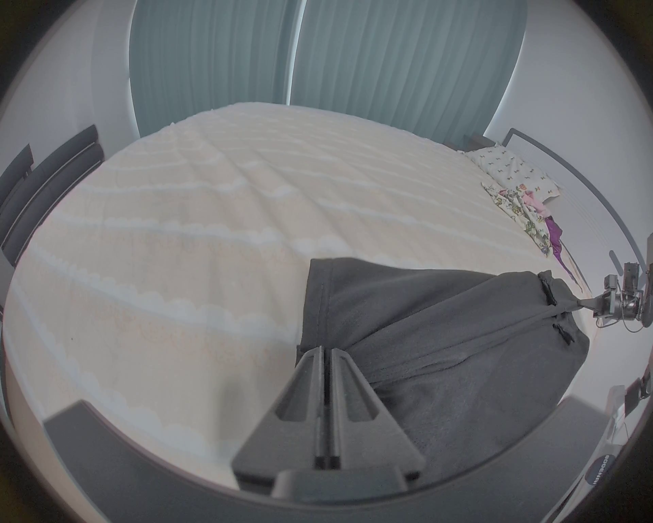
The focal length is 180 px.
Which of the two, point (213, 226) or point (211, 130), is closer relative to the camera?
point (213, 226)

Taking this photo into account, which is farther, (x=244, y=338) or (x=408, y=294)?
(x=408, y=294)

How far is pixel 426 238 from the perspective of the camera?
0.665 ft

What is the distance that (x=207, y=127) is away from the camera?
37.0cm

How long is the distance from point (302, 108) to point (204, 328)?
1.098 meters

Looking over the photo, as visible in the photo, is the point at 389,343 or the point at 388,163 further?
the point at 388,163

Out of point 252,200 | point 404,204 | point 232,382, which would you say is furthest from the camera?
point 404,204

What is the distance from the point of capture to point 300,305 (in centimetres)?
12.0

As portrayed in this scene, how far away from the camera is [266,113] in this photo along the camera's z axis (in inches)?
22.14

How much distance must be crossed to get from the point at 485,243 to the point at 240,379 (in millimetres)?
370

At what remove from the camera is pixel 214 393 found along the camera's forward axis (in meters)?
0.075

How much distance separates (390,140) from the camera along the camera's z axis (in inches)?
22.32

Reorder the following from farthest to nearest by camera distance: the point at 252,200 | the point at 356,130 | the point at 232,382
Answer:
the point at 356,130 → the point at 252,200 → the point at 232,382

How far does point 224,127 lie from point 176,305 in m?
0.518

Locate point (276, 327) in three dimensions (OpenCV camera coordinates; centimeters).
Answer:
(-3.2, 4.2, 10.8)

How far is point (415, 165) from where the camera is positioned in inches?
15.98

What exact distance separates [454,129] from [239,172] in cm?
197.6

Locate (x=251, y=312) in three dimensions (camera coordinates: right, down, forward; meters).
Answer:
(-0.049, 0.034, 0.110)

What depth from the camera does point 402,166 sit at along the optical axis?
36.5cm

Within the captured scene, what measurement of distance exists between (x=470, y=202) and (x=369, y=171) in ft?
0.904

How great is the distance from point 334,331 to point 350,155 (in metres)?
0.356

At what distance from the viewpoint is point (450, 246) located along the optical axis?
8.05 inches

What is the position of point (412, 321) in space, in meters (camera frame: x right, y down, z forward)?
(0.059, 0.041, 0.110)
